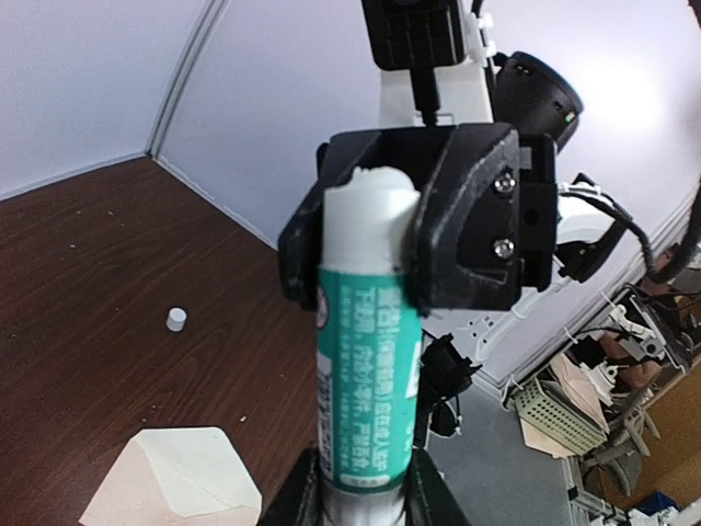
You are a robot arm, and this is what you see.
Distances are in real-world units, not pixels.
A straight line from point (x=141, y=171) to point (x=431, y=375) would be 689 millimeters long.
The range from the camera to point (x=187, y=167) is 764 millimeters.
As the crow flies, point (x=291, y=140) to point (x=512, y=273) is 656 millimeters.
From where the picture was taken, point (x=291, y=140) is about 689 millimeters away.
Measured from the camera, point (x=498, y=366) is 795 millimeters away.
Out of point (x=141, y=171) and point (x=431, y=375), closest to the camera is point (x=431, y=375).
